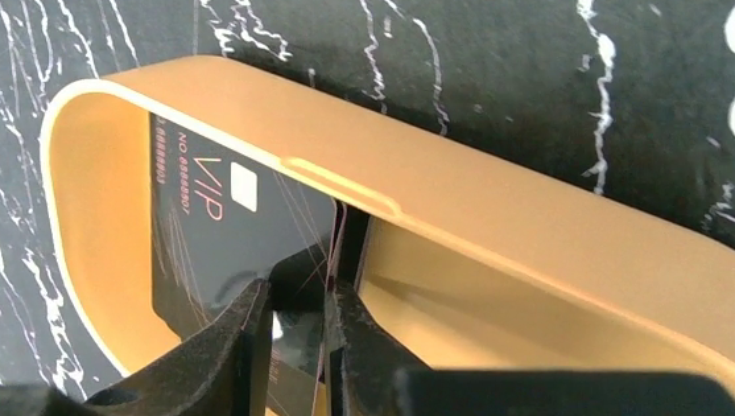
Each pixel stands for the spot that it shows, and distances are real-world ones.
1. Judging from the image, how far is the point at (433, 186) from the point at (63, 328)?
26.9 cm
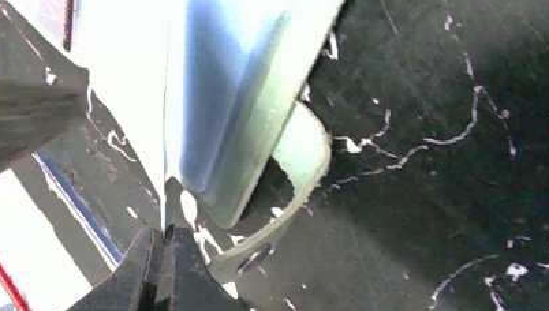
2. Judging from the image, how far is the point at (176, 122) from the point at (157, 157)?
2.3 cm
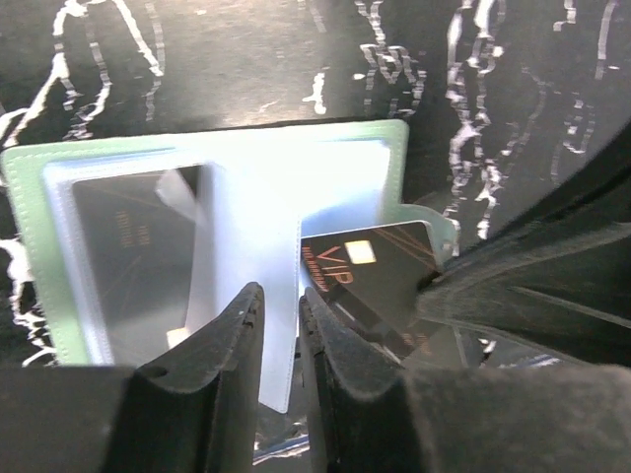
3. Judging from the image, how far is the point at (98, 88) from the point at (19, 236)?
6.3 cm
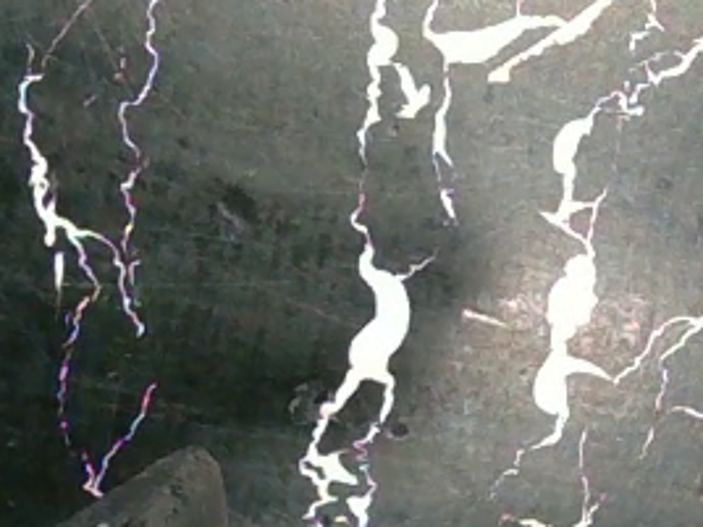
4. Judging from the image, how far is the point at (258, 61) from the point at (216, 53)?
0.6 cm
